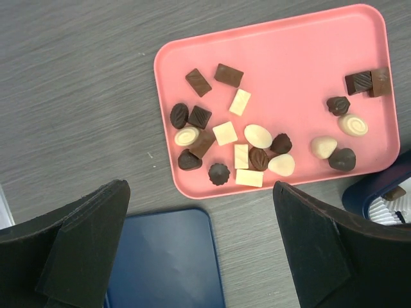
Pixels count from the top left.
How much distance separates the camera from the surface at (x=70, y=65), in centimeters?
36.6 cm
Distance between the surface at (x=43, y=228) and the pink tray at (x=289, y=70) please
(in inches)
13.4 in
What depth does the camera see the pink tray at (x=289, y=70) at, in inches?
13.5 in
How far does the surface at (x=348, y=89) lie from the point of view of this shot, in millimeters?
335 mm
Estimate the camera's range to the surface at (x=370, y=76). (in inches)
12.7 in
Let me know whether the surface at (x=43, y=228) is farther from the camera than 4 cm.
yes
